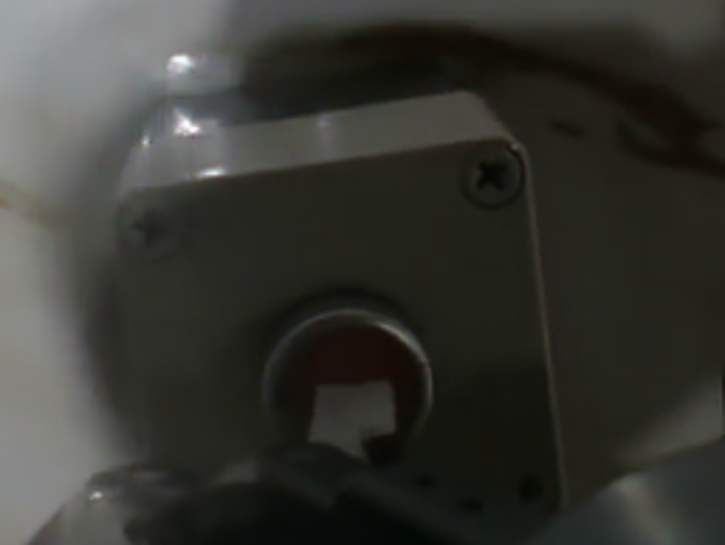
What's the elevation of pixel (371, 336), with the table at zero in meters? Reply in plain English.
Pixel (371, 336) is 0.091 m above the table.
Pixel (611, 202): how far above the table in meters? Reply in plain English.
Pixel (611, 202) is 0.000 m above the table.
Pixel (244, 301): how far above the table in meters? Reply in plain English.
Pixel (244, 301) is 0.084 m above the table.
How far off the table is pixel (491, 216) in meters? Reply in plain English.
Pixel (491, 216) is 0.083 m above the table.
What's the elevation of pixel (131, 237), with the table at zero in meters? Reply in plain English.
Pixel (131, 237) is 0.083 m above the table.
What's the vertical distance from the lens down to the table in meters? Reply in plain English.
The camera is 0.293 m above the table.
